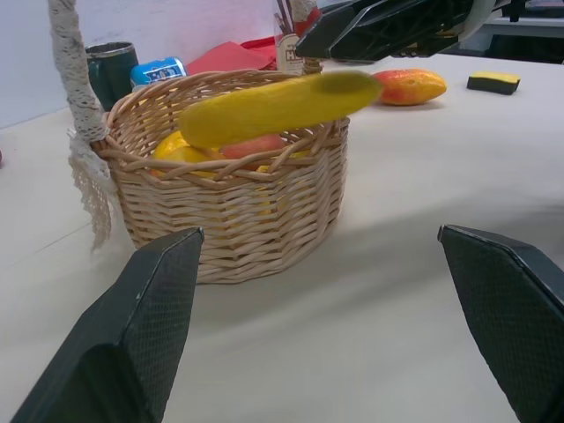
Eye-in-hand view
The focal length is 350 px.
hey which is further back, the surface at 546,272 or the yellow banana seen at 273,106 yellow banana seen at 273,106
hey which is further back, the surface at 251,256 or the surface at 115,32 surface at 115,32
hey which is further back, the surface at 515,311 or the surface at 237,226 surface at 237,226
